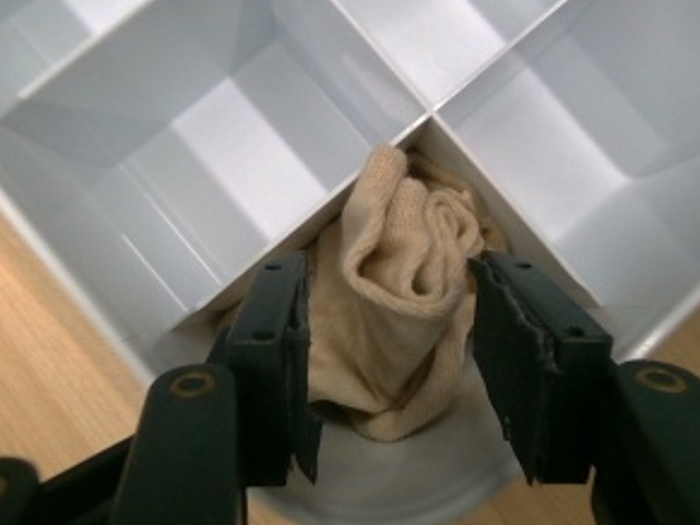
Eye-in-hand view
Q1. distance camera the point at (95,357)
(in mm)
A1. The depth is 169 mm.

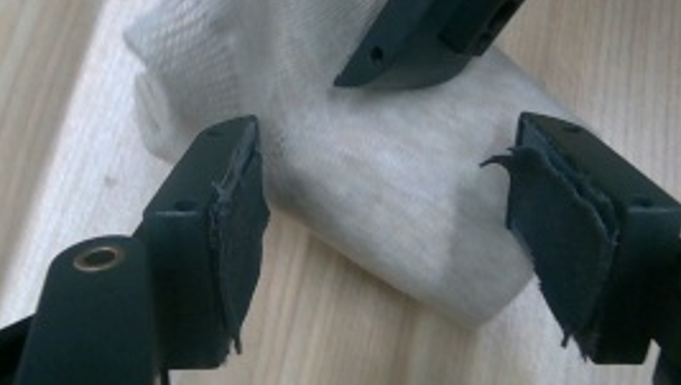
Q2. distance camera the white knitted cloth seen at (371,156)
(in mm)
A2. The depth is 100 mm.

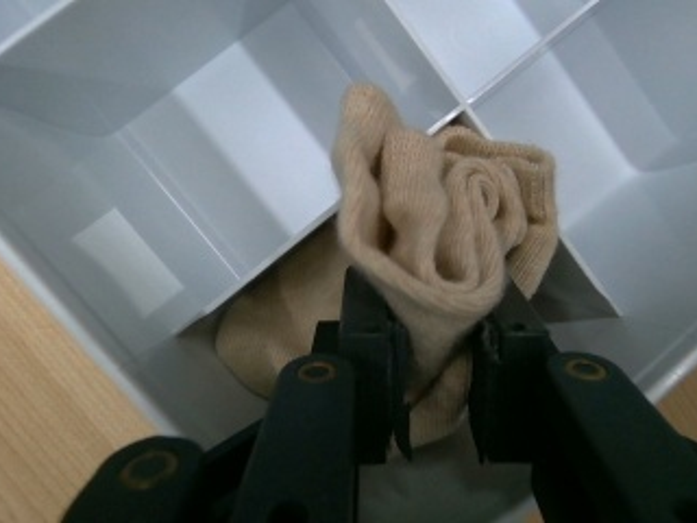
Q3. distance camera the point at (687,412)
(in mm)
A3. The depth is 164 mm.

